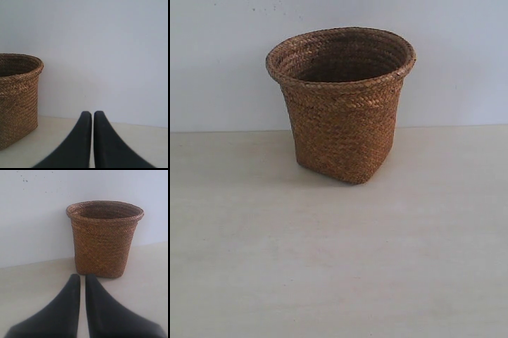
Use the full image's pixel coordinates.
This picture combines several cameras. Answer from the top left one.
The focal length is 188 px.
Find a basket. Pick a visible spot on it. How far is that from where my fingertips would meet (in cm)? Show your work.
Where the fingertips would meet: at (94, 123), depth: about 12.0 cm
Basket: at (4, 99), depth: about 49.1 cm
Ahead = object depth - fingertip depth = 49.1 - 12.0 = 37.1 cm
Right of the fingertips: about -23.4 cm
Down from the fingertips: about 3.4 cm
Distance = sqrt(ahead^2 + right^2 + down^2) = sqrt(37.1^2 + (-23.4)^2 + 3.4^2) = 44.0 cm
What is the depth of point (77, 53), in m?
0.654
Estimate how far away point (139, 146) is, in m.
0.633
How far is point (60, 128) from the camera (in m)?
0.692
